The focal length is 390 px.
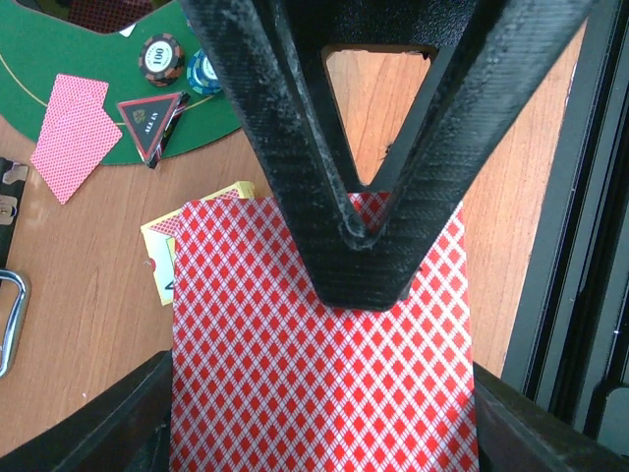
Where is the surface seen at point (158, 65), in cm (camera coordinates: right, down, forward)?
(-12.5, -14.2, 31.4)

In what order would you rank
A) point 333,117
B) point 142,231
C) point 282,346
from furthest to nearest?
point 142,231 → point 333,117 → point 282,346

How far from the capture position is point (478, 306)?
0.806 feet

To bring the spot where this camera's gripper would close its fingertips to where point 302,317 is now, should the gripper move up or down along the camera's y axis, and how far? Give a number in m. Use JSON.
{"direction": "up", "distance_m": 0.018}

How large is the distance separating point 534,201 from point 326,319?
8.56 inches

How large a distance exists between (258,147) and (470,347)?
0.175 feet

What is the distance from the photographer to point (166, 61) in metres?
0.312

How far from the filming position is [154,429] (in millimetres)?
73

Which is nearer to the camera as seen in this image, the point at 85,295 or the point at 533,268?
the point at 533,268

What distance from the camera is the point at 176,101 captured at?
1.006 feet

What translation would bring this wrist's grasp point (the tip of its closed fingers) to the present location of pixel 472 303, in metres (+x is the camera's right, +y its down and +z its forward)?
(0.103, 0.008, 0.151)

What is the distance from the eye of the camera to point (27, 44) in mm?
373

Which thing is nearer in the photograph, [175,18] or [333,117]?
[333,117]

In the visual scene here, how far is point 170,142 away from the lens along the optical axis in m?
0.318

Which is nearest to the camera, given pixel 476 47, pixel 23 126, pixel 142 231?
pixel 476 47

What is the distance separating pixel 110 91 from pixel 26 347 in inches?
9.65

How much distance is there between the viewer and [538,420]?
6.1 cm

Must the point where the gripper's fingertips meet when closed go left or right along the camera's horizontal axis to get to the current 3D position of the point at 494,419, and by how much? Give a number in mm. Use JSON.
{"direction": "right", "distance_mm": 31}

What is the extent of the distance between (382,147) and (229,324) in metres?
0.217

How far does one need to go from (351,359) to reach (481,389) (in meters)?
0.024

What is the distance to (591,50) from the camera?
0.801ft

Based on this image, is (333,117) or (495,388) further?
(333,117)

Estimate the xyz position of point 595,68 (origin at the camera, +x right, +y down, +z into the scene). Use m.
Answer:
(0.183, -0.109, 0.245)

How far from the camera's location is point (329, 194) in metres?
0.066

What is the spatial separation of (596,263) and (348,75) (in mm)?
208

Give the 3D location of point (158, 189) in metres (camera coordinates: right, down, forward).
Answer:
(-0.127, -0.041, 0.320)

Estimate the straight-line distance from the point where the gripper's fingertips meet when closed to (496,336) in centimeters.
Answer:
18.9
